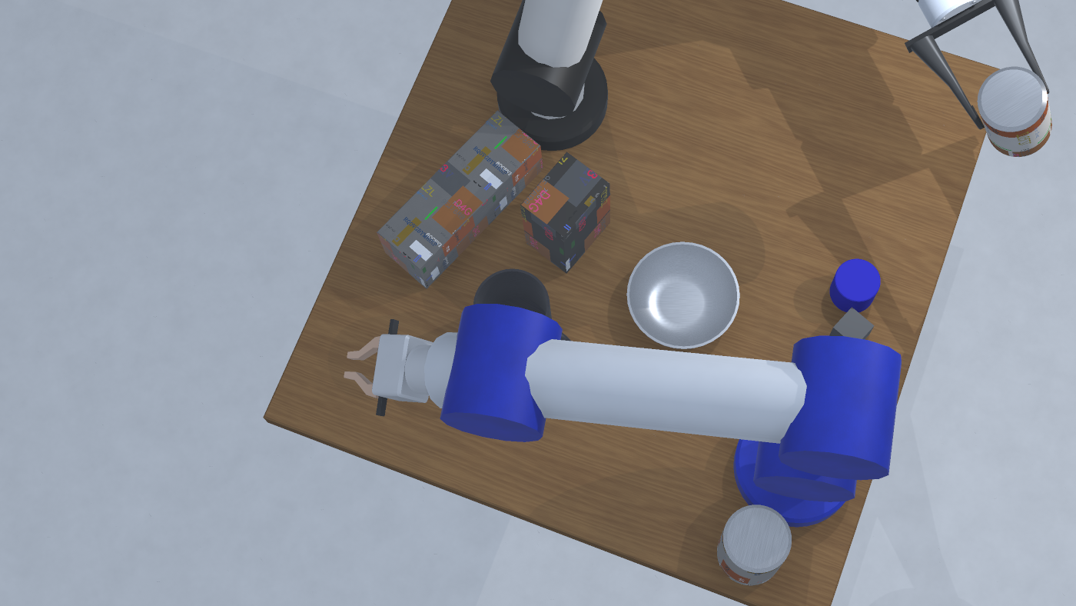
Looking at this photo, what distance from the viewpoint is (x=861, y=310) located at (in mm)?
1820

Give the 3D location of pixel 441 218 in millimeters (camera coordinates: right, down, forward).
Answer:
(-115, -101, 1810)

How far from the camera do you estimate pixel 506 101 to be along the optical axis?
6.221 ft

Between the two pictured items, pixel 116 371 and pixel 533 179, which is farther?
pixel 116 371

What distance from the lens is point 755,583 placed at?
5.614 ft

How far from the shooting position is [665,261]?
1843 millimetres

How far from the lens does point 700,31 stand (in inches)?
76.86

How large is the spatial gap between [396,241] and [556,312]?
0.212 metres

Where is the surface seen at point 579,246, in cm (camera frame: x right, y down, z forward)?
(4.9, -6.8, 182.4)

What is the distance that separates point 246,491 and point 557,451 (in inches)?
42.70

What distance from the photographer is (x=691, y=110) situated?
191.9 cm

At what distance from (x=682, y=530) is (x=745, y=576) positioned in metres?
0.112

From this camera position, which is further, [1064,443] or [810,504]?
[1064,443]

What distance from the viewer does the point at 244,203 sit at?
288.8cm

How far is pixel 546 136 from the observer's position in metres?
1.879

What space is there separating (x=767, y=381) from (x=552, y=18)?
0.461 metres

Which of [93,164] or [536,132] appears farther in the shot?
[93,164]

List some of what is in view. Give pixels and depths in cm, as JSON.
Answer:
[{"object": "can", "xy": [1015, 111], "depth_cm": 149.2}, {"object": "block", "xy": [852, 326], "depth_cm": 178.6}]
